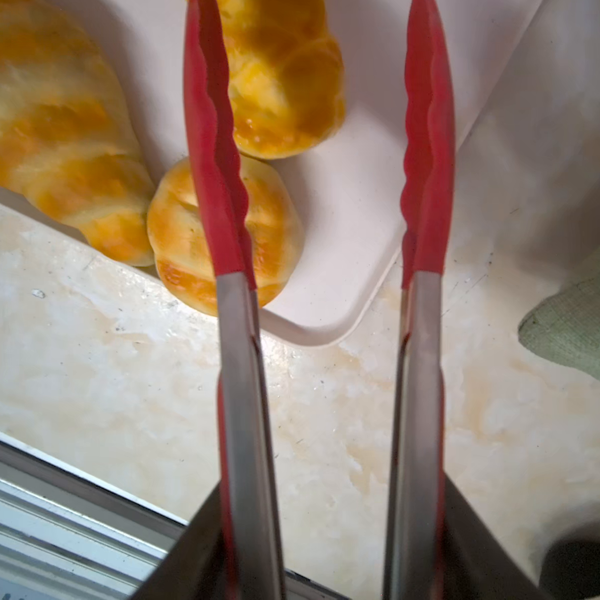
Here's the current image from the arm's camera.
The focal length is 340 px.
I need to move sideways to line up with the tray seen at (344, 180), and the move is 7 mm to the right.
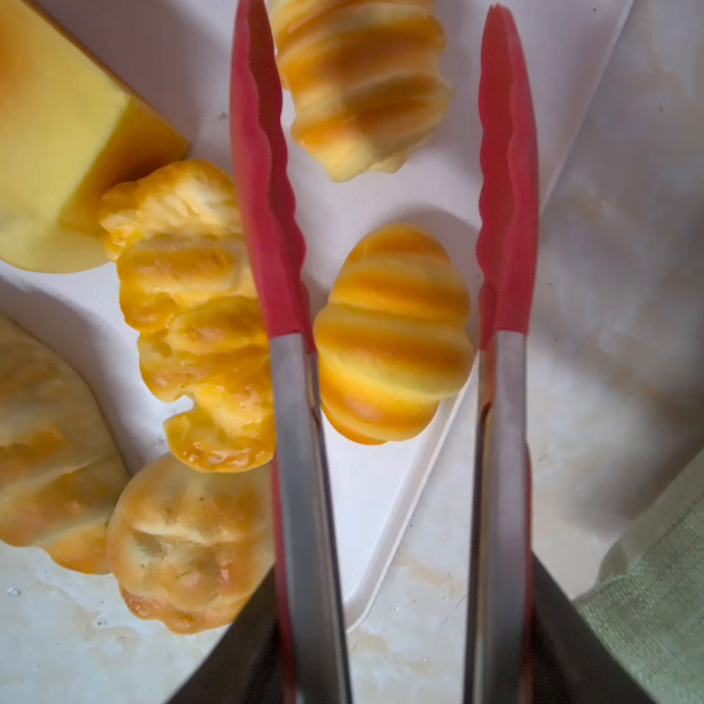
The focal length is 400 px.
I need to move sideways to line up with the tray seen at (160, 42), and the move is 108 mm to the left.
